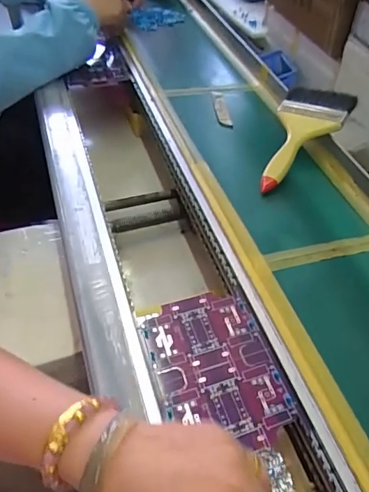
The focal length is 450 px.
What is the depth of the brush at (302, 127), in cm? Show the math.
Edge pixels: (260, 185), (357, 96)
Actual size across the line of sight ~ 18.0 cm
Apparent size = sqrt((357 - 260)**2 + (185 - 96)**2) = 132 px
Distance from the camera = focal length * actual size / apparent size = 450 * 18.0 / 132 = 61.4 cm
